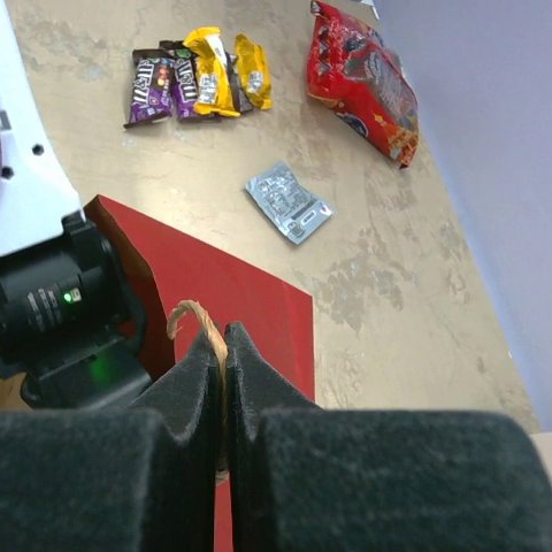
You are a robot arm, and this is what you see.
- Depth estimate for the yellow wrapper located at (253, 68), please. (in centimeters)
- Maybe 64.2cm.
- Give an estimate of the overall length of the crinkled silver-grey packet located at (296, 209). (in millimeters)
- Maybe 106mm.
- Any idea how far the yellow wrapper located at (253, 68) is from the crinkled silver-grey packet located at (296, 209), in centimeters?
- 21.7cm
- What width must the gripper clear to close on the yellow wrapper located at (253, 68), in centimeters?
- About 4.4cm, judging by the image.
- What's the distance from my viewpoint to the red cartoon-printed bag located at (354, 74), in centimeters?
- Roughly 62.8cm from the viewpoint.
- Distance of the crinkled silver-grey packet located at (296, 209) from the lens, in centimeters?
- That's 61.2cm.
